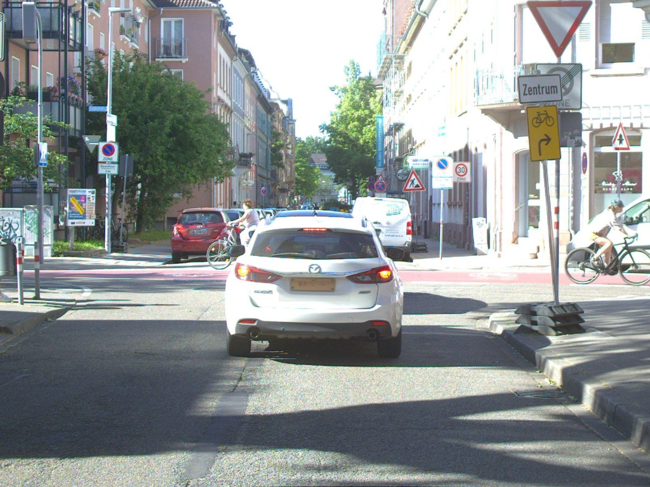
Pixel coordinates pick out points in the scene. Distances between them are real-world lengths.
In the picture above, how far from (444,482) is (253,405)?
10.7 ft

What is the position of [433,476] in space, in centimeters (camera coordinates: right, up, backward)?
(64, -137, -826)

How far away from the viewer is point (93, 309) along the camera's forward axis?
20346 millimetres

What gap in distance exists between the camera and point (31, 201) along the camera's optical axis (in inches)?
1682

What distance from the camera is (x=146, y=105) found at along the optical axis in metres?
50.8

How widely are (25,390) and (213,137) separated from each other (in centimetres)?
3961

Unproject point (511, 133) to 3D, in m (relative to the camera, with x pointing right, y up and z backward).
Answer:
(5.27, 3.10, -39.35)

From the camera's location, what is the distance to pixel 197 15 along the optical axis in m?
77.2

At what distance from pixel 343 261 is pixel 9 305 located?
7.87m

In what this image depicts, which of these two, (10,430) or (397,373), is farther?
(397,373)

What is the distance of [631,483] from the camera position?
8.17 m

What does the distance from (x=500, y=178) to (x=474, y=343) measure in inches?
1062

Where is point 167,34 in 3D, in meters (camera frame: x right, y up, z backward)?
(-8.72, 11.50, -77.25)

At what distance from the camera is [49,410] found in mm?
10826

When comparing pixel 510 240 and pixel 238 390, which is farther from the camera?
pixel 510 240

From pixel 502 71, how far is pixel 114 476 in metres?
31.2

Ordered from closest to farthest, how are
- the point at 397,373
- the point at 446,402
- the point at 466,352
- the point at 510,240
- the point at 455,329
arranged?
the point at 446,402, the point at 397,373, the point at 466,352, the point at 455,329, the point at 510,240

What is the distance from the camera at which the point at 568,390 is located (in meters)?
12.4

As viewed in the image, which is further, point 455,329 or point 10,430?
point 455,329

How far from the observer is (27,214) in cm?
3796

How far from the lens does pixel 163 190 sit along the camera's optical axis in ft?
198

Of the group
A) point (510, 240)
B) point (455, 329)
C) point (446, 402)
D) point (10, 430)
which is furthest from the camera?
point (510, 240)

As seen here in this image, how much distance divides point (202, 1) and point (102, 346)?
6342 cm
